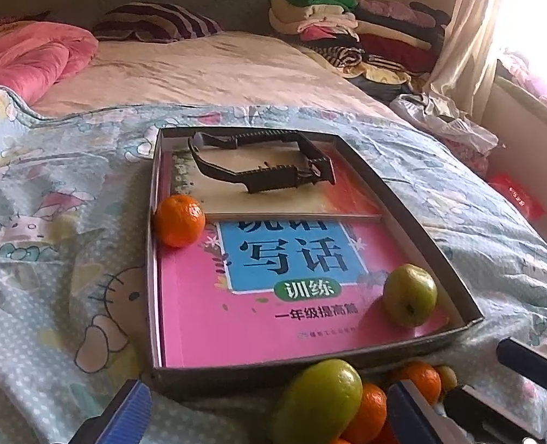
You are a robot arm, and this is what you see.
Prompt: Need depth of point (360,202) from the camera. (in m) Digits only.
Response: 0.337

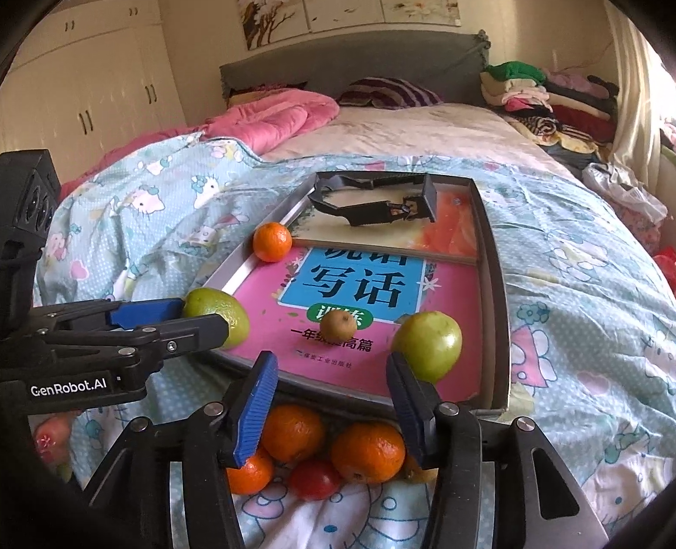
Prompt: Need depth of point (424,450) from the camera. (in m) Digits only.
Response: 0.061

